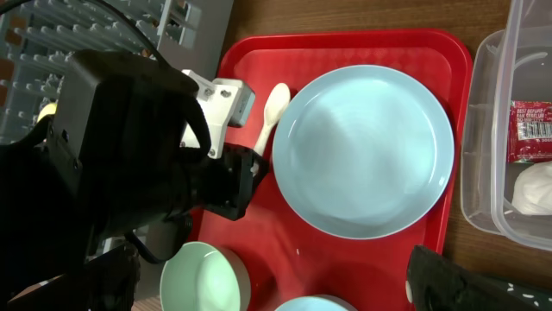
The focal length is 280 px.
The fingertips will meet the red tray @ <302, 262> after a gripper-frame move of 3.2 cm right, 17.4 cm down and 16.9 cm forward.
The left/right displacement of the white tissue @ <531, 202> relative to the tool tip is 20.2 cm right.
Along where the gripper points, the separation between its tips and the light-blue plate @ <363, 152> is 20.8 cm.
The lateral offset of the light-blue plate @ <363, 152> from the gripper fingertips is 9.7 cm right.
Depth-wise, along the approach, the white tissue @ <531, 202> lies in front of the fingers by 11.2 cm.
